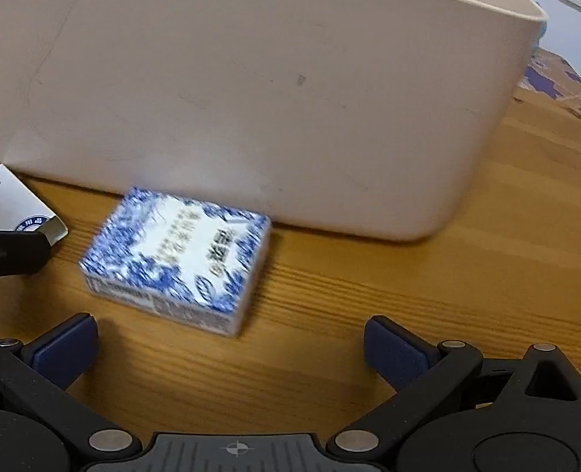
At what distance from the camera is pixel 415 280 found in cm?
18.4

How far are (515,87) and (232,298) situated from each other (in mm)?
128

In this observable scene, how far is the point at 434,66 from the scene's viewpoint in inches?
4.55

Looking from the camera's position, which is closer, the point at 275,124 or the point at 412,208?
the point at 275,124

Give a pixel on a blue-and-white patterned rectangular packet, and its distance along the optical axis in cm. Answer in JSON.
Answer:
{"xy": [178, 258], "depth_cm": 14.9}

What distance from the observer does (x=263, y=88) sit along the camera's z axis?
12.8cm

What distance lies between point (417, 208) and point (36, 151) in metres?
0.174

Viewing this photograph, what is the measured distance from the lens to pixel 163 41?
0.382 ft

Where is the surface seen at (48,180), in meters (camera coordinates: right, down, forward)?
(-0.123, -0.029, 0.187)

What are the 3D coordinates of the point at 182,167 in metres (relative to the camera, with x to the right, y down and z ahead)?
(-0.043, -0.027, 0.161)

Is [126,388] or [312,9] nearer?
[312,9]

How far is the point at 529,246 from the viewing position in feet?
0.684

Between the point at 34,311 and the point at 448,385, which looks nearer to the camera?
the point at 448,385

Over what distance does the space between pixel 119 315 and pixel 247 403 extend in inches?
2.41

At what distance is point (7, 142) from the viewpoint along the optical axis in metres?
0.168

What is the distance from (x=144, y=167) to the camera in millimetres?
164

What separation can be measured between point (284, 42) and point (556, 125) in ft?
1.074

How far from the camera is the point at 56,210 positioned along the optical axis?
184mm
